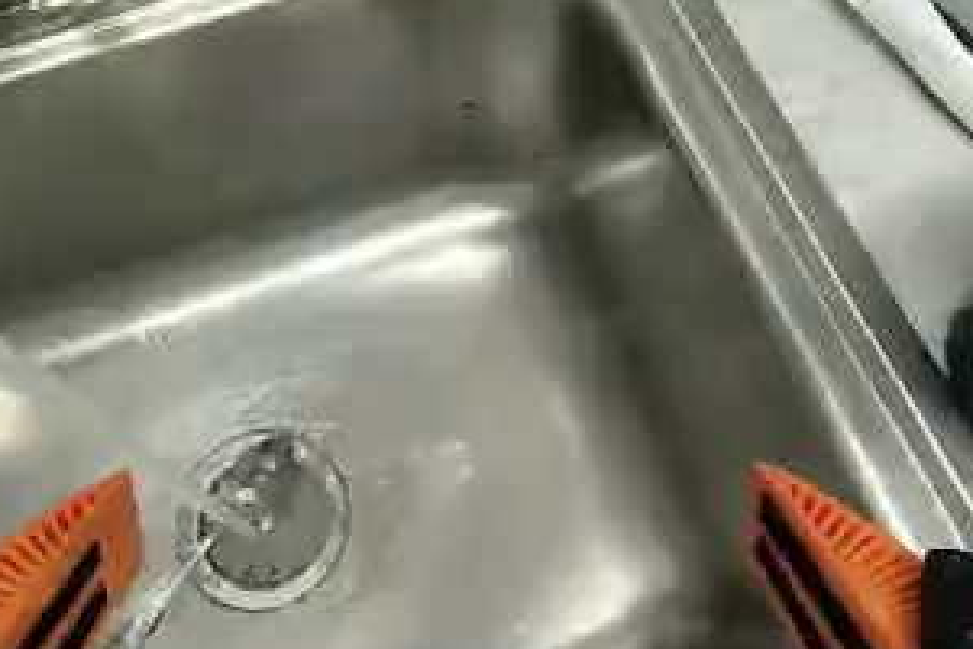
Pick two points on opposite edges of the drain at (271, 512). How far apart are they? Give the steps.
Physical size ≈ 11.3 cm
Edge pixels: (271, 431), (271, 608)
Apparent size = 608 - 431 = 177 px
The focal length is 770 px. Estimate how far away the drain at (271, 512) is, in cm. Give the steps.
Distance = focal length × physical size / apparent size = 770 × 11.3 / 177 = 49.2 cm
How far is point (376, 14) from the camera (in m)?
0.410
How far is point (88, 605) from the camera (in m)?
0.160
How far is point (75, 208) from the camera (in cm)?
45.2
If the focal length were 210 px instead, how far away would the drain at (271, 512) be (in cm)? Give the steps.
Distance = focal length × physical size / apparent size = 210 × 11.3 / 177 = 13.4 cm
